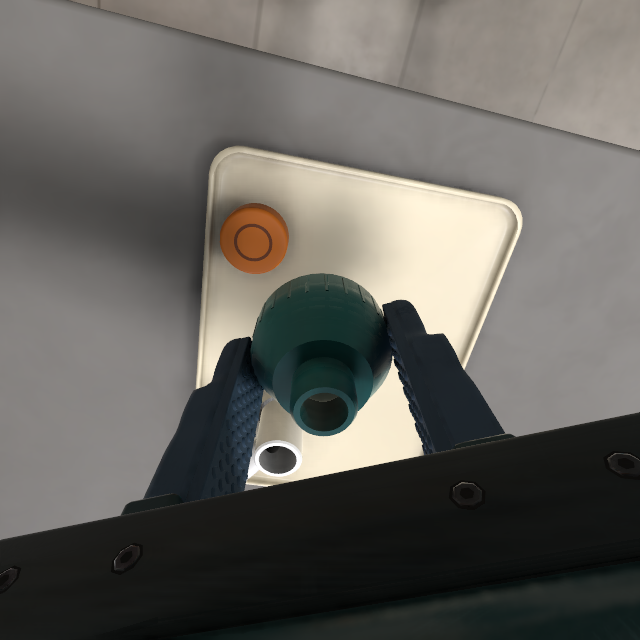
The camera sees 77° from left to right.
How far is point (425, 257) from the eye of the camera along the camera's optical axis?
0.718 ft

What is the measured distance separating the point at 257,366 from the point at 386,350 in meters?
0.044

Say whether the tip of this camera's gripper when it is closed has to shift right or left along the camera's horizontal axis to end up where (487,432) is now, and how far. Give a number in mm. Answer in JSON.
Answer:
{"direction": "right", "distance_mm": 33}

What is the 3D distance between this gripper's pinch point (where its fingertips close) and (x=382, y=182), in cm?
9.6

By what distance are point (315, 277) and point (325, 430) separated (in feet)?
0.177

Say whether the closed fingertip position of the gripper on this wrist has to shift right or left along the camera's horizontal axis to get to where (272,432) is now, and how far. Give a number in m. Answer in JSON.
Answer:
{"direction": "left", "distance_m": 0.027}

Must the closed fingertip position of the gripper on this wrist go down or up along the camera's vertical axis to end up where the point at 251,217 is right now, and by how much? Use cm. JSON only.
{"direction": "up", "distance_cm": 5.8}

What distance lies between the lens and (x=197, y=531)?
2.41 inches

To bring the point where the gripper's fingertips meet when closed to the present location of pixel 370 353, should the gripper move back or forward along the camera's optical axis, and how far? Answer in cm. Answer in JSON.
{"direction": "back", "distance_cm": 2.5}

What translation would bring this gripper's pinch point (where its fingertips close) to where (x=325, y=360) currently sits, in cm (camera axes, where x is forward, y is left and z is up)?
(-3.0, -0.1, -0.4)

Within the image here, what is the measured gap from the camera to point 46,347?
9.64 inches

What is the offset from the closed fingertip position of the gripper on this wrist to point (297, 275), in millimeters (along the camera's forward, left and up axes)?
(70, 13, 33)

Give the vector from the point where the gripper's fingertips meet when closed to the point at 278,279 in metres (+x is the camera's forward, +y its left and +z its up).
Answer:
(0.071, 0.023, 0.031)

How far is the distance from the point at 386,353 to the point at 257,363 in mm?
44

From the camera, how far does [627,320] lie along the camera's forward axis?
9.54 inches

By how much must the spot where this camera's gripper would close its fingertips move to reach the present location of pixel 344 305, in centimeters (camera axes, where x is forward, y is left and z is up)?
(-2.3, -0.7, 1.3)

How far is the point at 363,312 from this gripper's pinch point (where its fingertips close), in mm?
27

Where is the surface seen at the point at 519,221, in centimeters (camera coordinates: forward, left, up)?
(20.6, -10.2, 5.0)

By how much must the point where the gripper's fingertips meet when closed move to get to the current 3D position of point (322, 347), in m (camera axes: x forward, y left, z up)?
(-0.030, 0.000, 0.000)

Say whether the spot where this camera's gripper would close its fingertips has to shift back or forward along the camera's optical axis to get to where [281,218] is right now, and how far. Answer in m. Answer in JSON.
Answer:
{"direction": "forward", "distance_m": 0.052}
